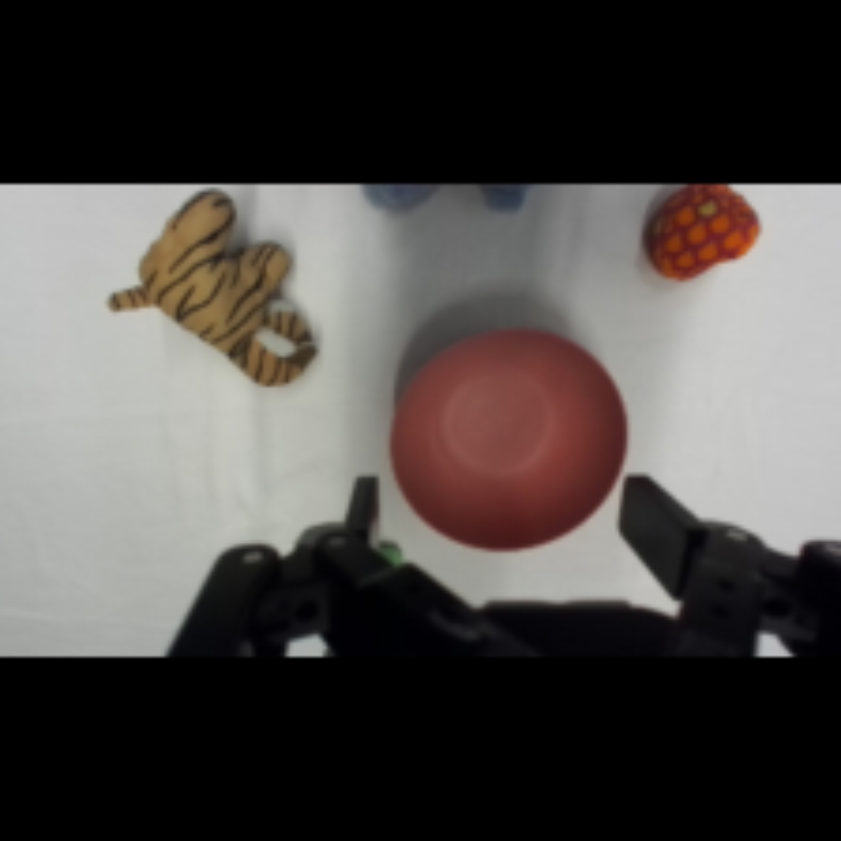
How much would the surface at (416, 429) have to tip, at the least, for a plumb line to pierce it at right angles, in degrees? 56
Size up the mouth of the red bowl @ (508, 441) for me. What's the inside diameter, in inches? 6.5
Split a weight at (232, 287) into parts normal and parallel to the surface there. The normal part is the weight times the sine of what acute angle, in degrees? 50
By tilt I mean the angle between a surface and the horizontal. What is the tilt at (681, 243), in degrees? 38
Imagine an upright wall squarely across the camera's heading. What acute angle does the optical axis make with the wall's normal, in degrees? 74
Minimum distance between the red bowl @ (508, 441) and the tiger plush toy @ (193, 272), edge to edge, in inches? 2.9
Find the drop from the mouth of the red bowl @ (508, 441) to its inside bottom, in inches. 1.9
